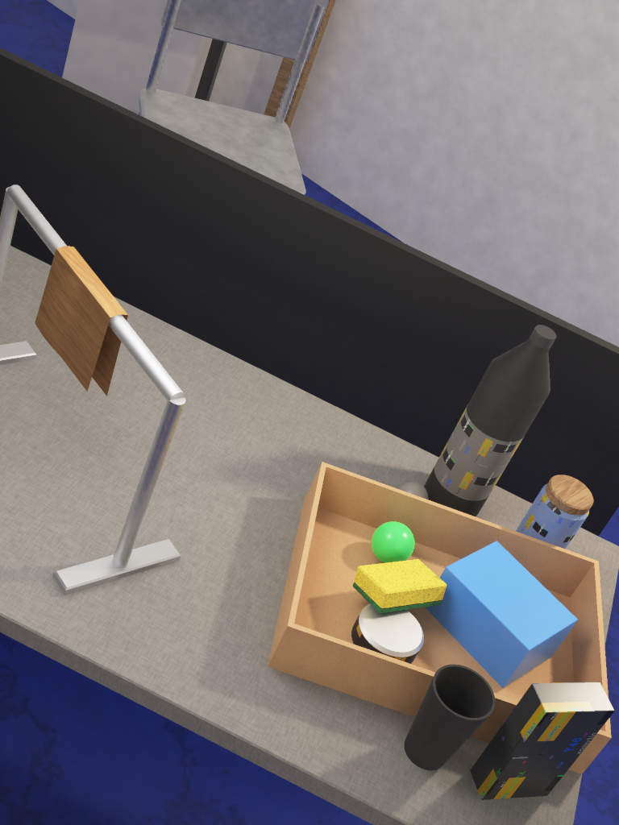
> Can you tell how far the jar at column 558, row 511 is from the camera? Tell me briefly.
It's roughly 1.64 meters from the lens.
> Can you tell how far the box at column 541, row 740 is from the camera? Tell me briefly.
It's roughly 1.34 meters from the lens.
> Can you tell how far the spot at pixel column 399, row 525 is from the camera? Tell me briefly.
It's roughly 1.62 meters from the lens.
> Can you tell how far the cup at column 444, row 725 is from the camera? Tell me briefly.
It's roughly 1.35 meters from the lens.
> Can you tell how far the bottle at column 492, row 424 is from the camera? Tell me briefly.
It's roughly 1.66 meters from the lens.
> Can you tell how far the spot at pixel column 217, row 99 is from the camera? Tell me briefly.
It's roughly 4.47 meters from the lens.
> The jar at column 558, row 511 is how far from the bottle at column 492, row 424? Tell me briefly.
It's about 0.14 meters.
